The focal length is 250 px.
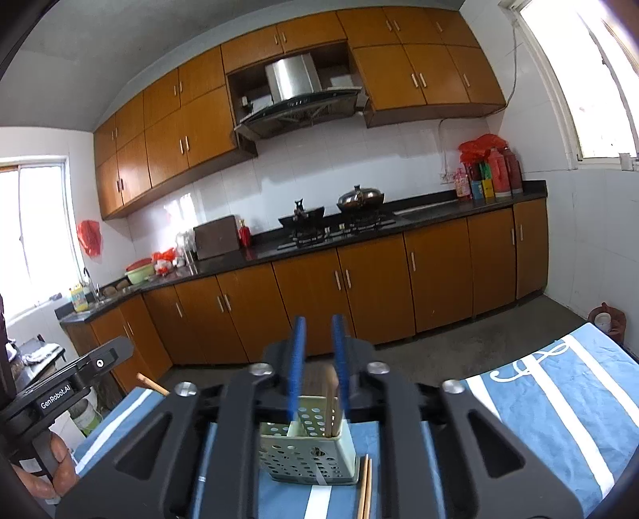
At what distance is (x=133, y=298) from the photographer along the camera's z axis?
4.806 ft

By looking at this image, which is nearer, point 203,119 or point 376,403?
point 376,403

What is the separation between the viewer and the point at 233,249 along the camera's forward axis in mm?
1921

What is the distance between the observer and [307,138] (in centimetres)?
174.6

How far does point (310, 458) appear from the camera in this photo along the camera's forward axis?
218mm

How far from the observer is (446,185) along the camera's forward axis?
1718 millimetres

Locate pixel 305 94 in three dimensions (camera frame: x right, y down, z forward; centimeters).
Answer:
(-8.3, -98.6, 123.6)

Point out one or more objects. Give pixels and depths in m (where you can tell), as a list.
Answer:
- holder [310,449]: 0.210 m
- cloth-covered table [559,399]

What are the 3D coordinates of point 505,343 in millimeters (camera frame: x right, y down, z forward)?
(1107, 501, 1093)

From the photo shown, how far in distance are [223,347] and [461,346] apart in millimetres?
1576

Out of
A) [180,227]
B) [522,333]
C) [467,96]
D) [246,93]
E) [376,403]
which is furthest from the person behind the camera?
[180,227]

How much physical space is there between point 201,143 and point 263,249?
886 mm

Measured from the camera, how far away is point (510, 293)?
1.316 m

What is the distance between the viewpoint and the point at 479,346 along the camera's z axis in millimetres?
1183

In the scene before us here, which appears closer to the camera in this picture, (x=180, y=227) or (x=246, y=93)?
(x=246, y=93)

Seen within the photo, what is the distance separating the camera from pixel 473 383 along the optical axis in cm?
34.4

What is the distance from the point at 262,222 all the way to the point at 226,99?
3.286 ft

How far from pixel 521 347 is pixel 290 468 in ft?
4.721
